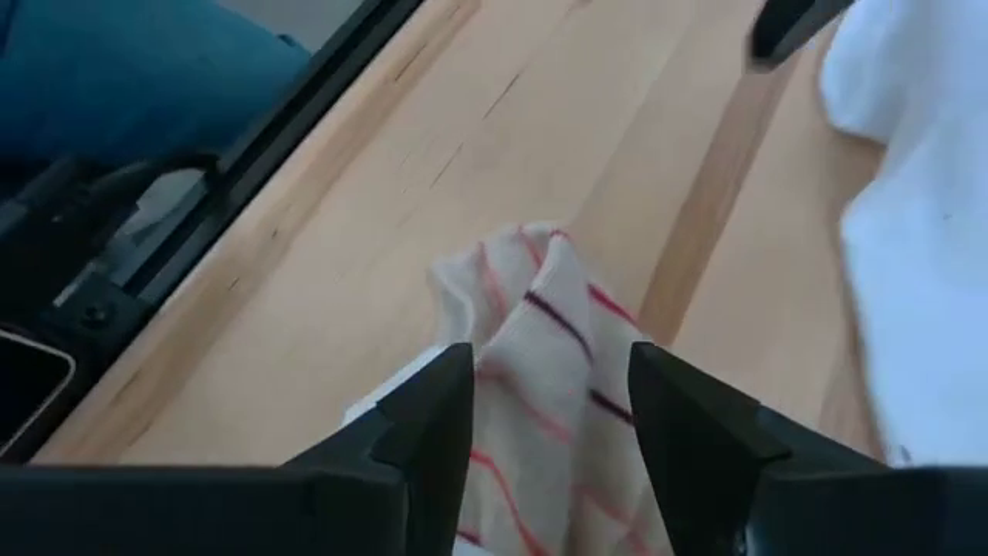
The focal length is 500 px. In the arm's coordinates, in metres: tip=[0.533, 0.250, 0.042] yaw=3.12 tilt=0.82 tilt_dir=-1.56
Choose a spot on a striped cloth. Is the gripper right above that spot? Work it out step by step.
Striped cloth: pixel (558, 494)
Going straight down, the gripper lands at: (545, 384)
Gap right in the image ~ 0.003 m
Gap up in the image ~ -0.025 m
Image right, in the arm's axes = (cos(yaw), sin(yaw)) = (cos(3.12), sin(3.12)) = (-1.000, 0.022)
Image up, in the arm's axes = (-sin(yaw), cos(yaw)) = (-0.022, -1.000)
Move = gap right * image right + gap up * image up = 0.003 * (-1.000, 0.022) + (-0.025) * (-0.022, -1.000) = (-0.002, 0.025) m
Goal = tip + move = (0.533, 0.250) + (-0.002, 0.025) = (0.531, 0.275) m
Length of the move = sqrt((-0.002)**2 + 0.025**2) = 0.025 m
Lined up (within 0.02 m)? 0.025 >= 0.02, so no
